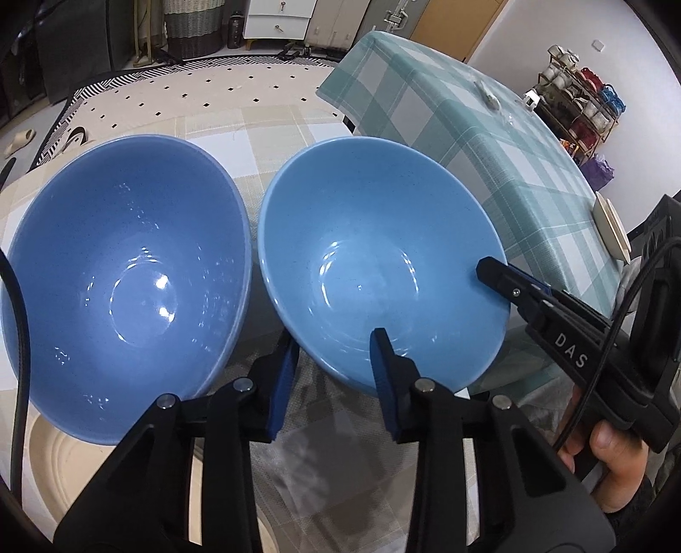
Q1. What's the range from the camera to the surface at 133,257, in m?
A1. 0.172 m

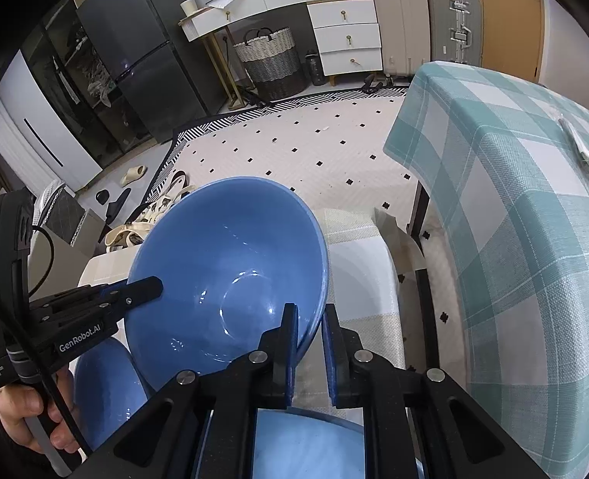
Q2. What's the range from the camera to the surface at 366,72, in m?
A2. 1.268 m

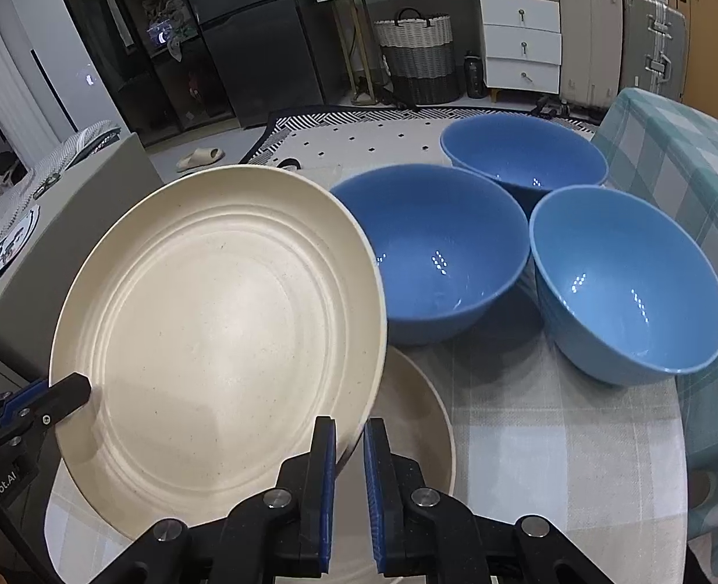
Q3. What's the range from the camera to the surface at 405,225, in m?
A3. 0.349 m

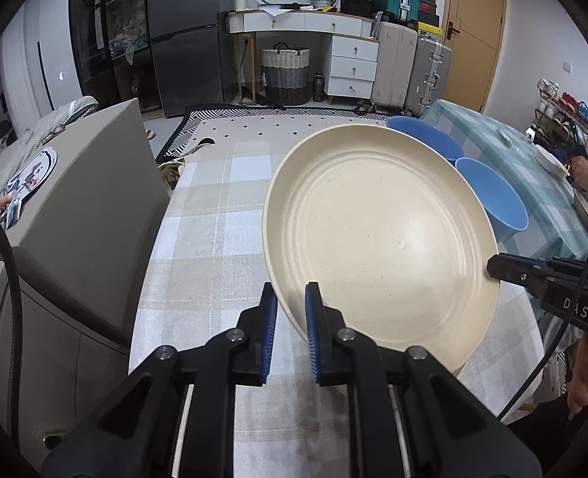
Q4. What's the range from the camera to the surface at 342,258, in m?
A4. 0.179 m

